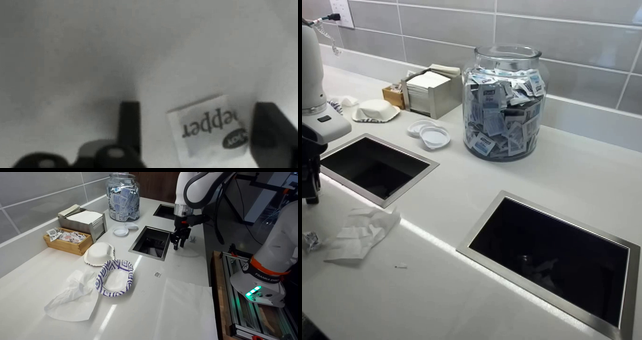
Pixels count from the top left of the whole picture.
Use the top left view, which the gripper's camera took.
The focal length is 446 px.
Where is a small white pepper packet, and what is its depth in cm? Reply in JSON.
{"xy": [207, 137], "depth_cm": 17.1}
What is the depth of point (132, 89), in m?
0.166
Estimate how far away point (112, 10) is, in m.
0.162
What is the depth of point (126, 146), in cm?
12.8
